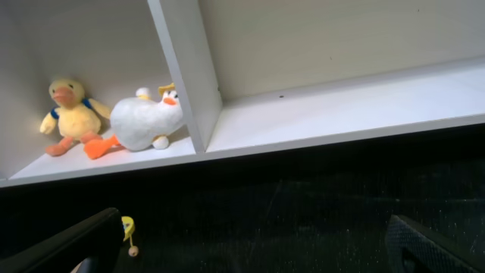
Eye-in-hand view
From the end effector fingertips to the yellow duck plush at pixel column 79, row 122 it is 0.44 meters.
The along-axis distance from the fingertips to the white duck plush at pixel column 147, row 120 works out to 0.24 meters.
The white duck plush at pixel column 147, row 120 lies to the gripper's left.
